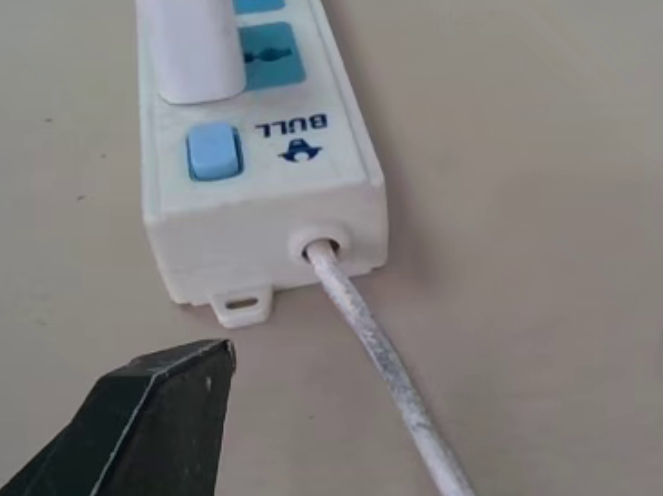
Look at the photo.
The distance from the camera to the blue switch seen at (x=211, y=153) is 173 mm.
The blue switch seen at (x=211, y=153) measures 13 mm across.
